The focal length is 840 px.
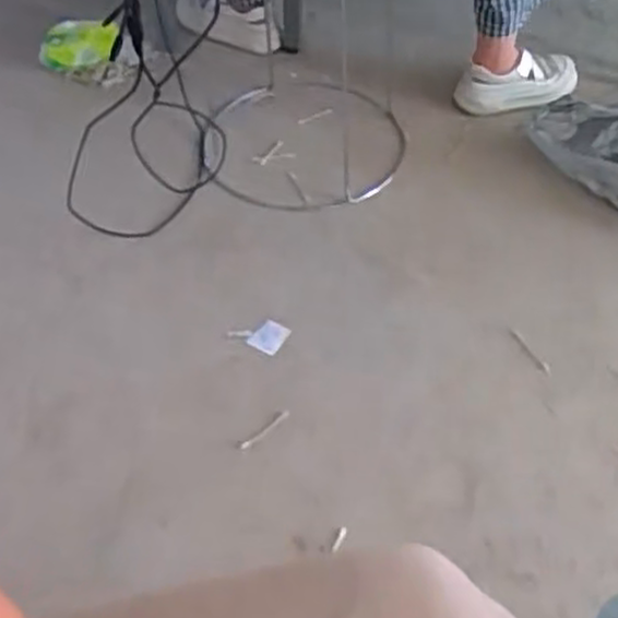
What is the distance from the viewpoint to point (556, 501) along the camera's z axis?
1.007m

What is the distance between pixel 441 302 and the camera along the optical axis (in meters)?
1.194

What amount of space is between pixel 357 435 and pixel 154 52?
907 mm

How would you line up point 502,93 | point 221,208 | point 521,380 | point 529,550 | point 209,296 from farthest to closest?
point 502,93
point 221,208
point 209,296
point 521,380
point 529,550

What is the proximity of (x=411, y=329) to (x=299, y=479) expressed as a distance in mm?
265

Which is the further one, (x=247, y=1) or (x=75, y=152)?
(x=247, y=1)

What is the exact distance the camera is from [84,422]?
3.711 feet

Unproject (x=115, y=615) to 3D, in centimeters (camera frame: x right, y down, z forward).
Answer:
(-9.2, 14.8, 44.4)

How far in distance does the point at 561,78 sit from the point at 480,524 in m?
0.883

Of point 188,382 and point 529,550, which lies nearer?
point 529,550

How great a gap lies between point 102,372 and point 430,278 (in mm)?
467

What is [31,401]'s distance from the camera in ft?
3.755

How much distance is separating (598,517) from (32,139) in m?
1.080

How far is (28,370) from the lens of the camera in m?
1.163

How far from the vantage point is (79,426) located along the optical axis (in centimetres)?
112.9

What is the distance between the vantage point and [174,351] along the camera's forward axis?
117.1cm

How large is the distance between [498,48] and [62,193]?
763 mm

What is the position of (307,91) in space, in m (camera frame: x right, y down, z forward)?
(-0.002, -0.412, 1.558)

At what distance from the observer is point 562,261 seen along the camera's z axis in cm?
122.8

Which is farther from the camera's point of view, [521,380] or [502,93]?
[502,93]

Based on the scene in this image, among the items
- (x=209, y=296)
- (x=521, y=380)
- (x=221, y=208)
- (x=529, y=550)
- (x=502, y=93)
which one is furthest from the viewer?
(x=502, y=93)

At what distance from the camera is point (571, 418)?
3.522ft

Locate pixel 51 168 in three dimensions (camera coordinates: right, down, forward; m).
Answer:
(-0.405, -0.227, 1.380)
